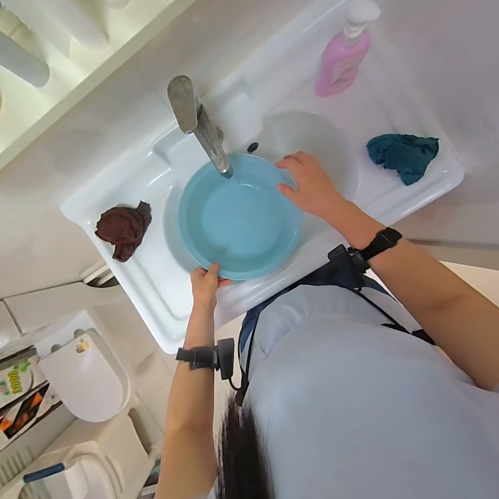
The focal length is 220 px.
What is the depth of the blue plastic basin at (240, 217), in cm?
55.4
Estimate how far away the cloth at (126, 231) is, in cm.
54.6
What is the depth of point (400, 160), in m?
0.442
